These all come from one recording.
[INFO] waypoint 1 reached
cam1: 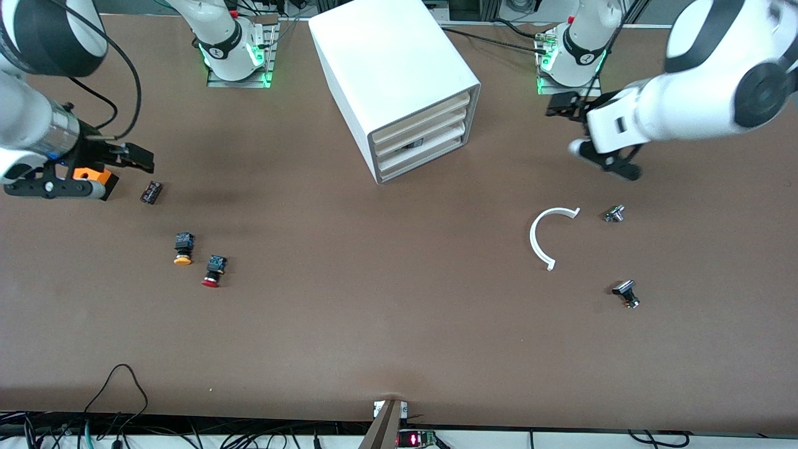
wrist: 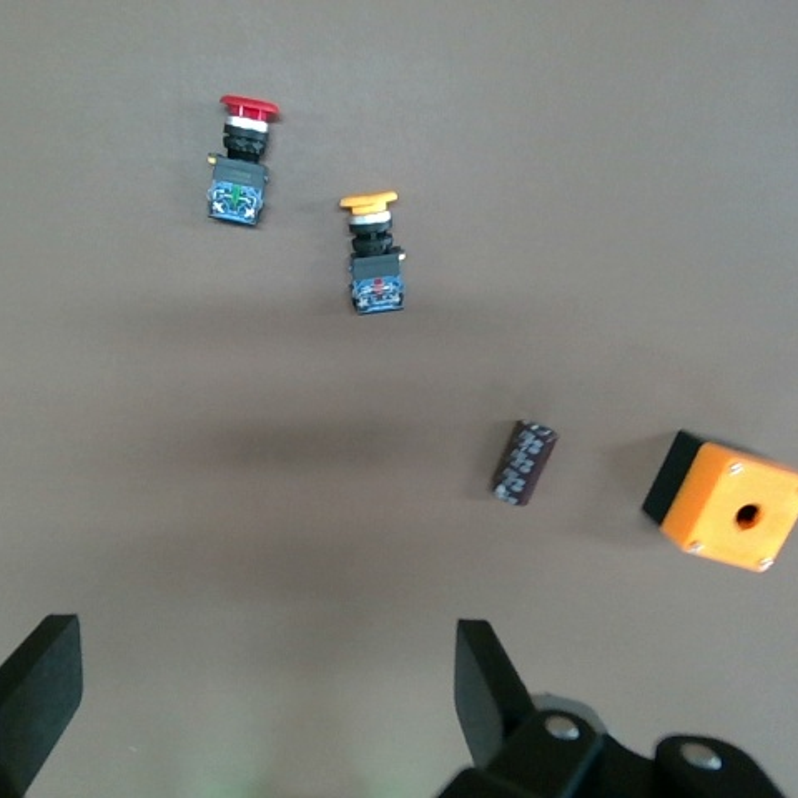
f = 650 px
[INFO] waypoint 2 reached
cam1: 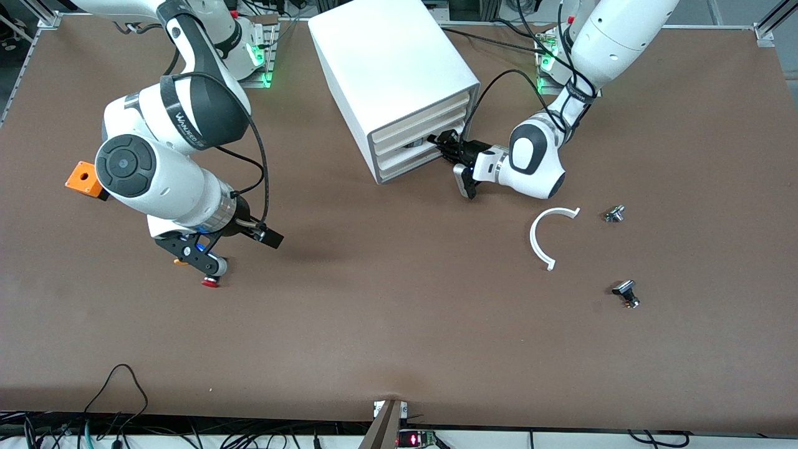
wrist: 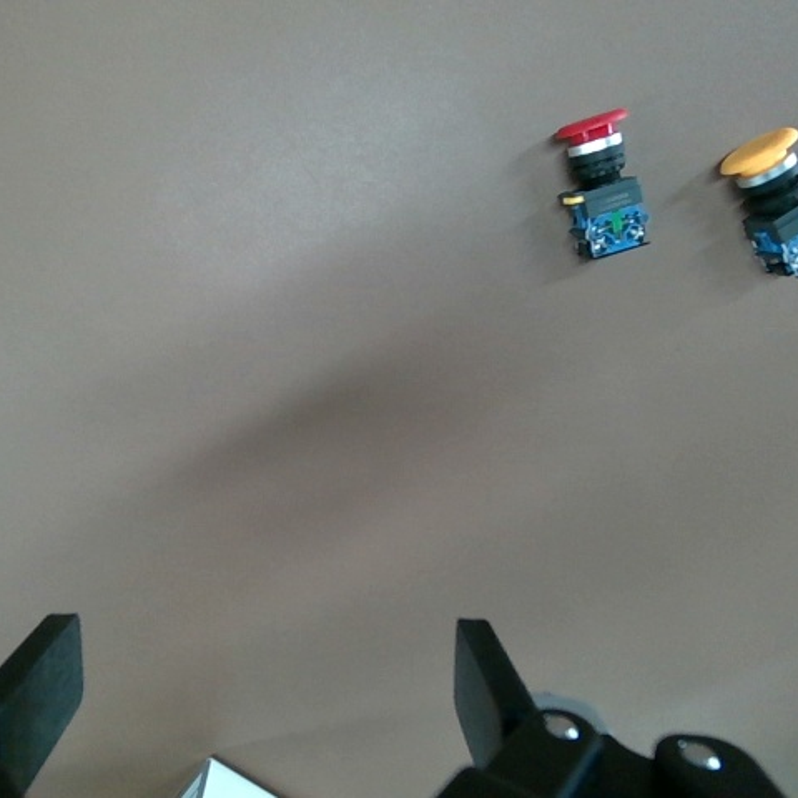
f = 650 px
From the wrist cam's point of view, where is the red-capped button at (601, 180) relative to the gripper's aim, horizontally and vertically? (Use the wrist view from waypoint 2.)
17.8cm to the right / 16.3cm up
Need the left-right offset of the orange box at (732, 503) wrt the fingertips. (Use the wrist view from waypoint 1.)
31.7cm to the right
